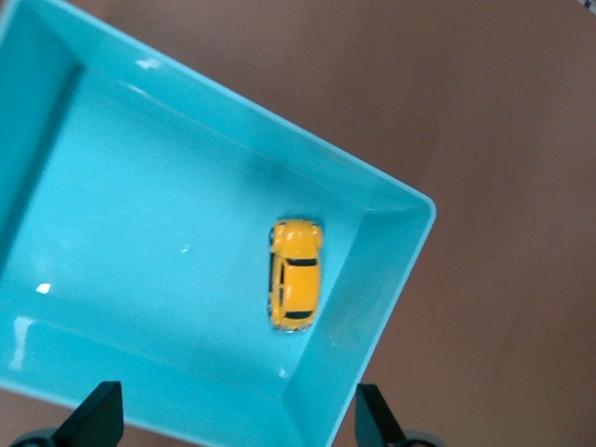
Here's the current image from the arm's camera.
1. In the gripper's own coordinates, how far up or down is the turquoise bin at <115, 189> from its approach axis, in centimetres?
For the arm to point straight at the turquoise bin at <115, 189>, its up/down shift in the gripper frame is 8.9 centimetres up.
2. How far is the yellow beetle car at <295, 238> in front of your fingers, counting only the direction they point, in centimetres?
Estimated 20.9 centimetres.
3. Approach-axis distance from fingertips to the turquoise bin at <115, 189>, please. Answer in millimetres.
199 millimetres forward.
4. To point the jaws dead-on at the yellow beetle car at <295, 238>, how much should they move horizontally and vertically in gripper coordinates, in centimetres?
Move the gripper 3.7 centimetres to the right and 4.4 centimetres up.
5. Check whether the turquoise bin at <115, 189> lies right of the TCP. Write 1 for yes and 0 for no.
0
